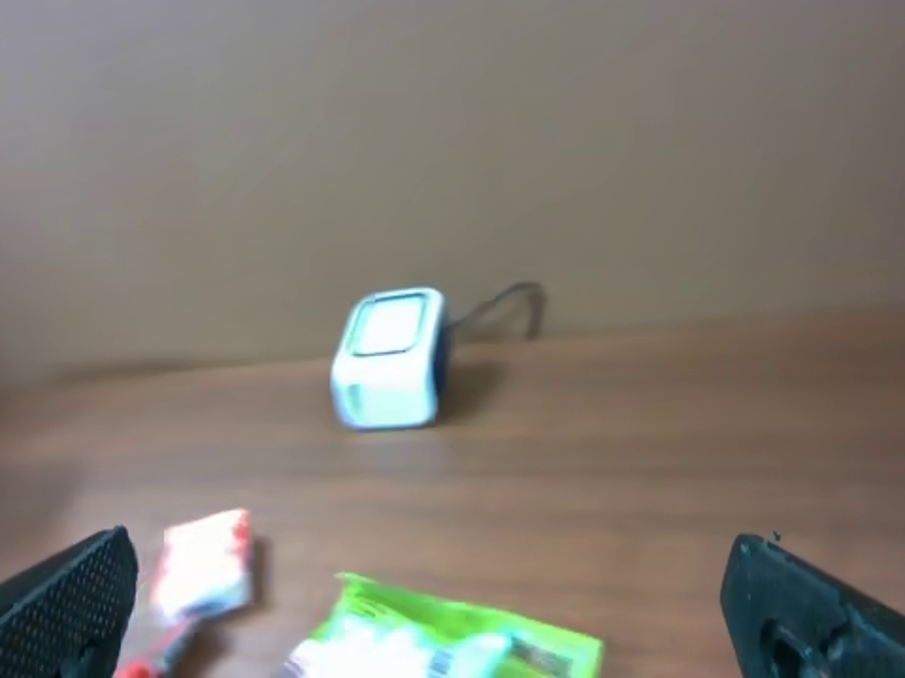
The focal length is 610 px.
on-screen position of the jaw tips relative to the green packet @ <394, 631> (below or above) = above
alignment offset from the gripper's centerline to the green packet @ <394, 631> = left: 1.7 centimeters / down: 16.5 centimeters
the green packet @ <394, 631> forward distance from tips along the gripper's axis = 12.4 centimeters
